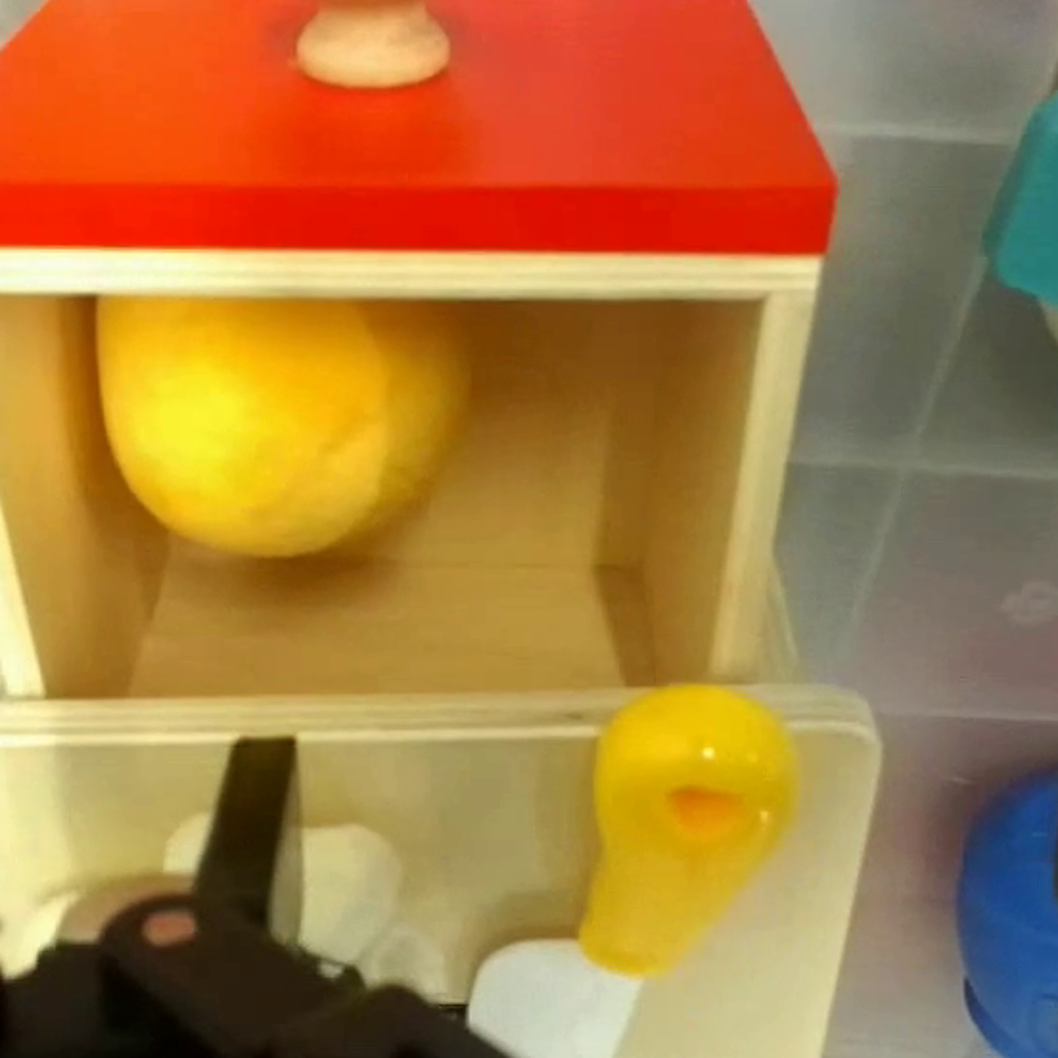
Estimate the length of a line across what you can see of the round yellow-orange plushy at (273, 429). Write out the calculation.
True span ≈ 5.8 cm
Edges: (104, 426), (462, 433)
Apparent span = √((462 − 104)² + (433 − 426)²) = 358 px
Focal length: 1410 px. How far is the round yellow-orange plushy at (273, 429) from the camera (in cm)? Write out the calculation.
Distance from the camera = focal length × true span / apparent span = 1410 × 5.8 / 358 = 22.8 cm
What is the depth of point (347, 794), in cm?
21.3
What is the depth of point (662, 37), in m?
0.211
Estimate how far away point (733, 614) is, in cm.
20.1
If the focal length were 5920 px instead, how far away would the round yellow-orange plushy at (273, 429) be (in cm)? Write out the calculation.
Distance from the camera = focal length × true span / apparent span = 5920 × 5.8 / 358 = 95.9 cm
